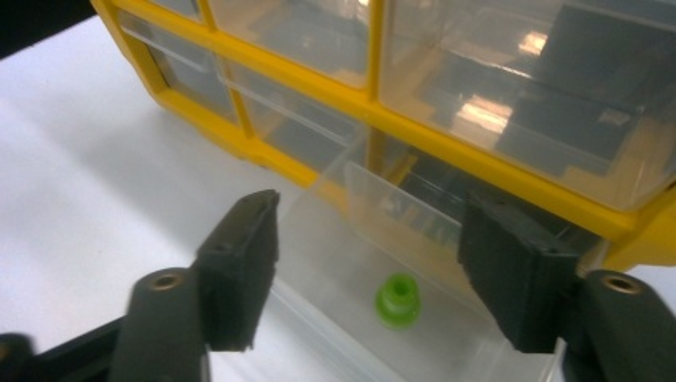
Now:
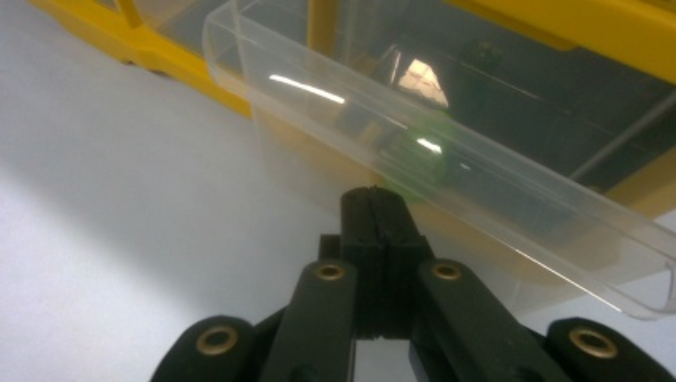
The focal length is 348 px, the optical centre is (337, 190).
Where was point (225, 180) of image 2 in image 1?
[307, 245]
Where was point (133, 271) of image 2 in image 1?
hidden
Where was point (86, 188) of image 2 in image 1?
hidden
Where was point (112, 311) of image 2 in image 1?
hidden
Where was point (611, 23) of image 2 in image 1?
[527, 190]
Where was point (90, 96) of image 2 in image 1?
[218, 183]
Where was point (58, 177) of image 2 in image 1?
[201, 241]
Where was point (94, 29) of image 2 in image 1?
[223, 139]
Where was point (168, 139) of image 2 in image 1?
hidden
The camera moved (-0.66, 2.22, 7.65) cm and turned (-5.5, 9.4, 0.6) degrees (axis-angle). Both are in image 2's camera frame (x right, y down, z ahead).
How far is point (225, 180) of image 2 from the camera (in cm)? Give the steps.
Same point in image 1: (307, 245)
Lens distortion: small
With the camera's turn undone = (307, 245) rotated by (5.5, -9.4, -0.6) degrees = (249, 213)
Disparity in y = 213 - 180 = 33 px
Pixels from centre = 213 - 190 = 23 px
Depth = (focal length * move down - pixels from centre * move ahead) / disparity = (348 * 2.22 - 23 * 7.65) / 33 = (772.56 - 175.95) / 33 = 596.61 / 33 = 18.1 cm
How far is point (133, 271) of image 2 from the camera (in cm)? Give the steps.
Same point in image 1: hidden, so can't triangulate
Depth ≈ 15.3 cm
